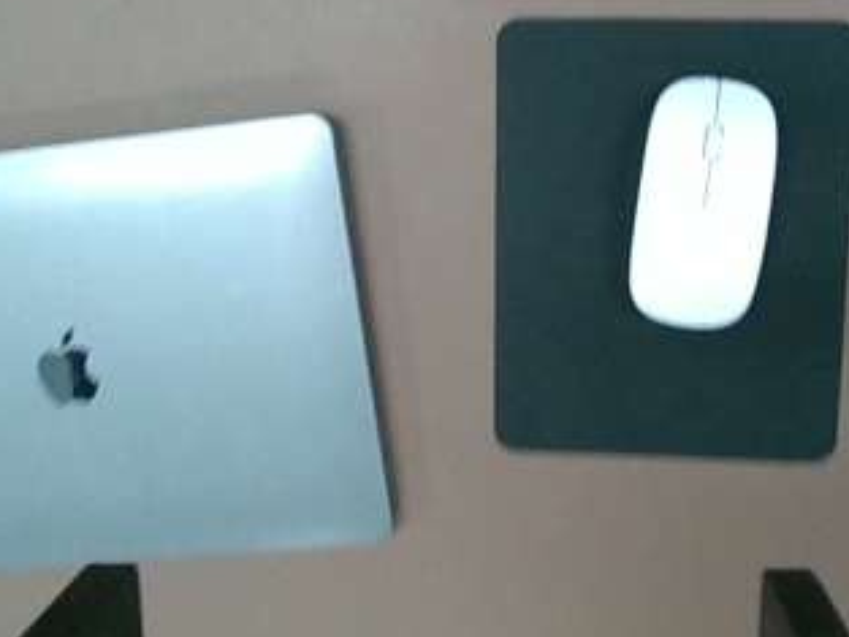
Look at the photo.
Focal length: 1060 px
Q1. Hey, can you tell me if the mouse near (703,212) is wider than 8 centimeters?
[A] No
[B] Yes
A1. [A] No

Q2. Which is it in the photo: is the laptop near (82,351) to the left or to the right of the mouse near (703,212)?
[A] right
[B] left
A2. [B] left

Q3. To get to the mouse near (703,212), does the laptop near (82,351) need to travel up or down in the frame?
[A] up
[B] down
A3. [A] up

